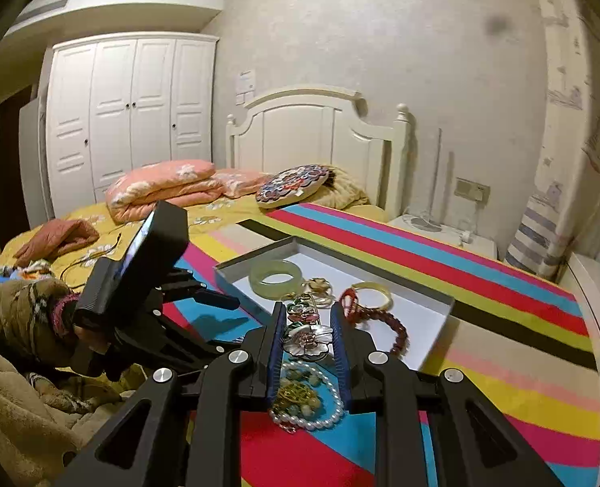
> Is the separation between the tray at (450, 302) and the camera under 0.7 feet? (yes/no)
No.
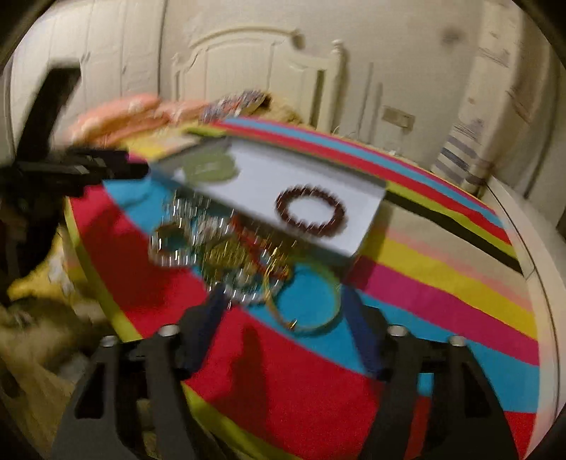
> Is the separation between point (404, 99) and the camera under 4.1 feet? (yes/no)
Yes.
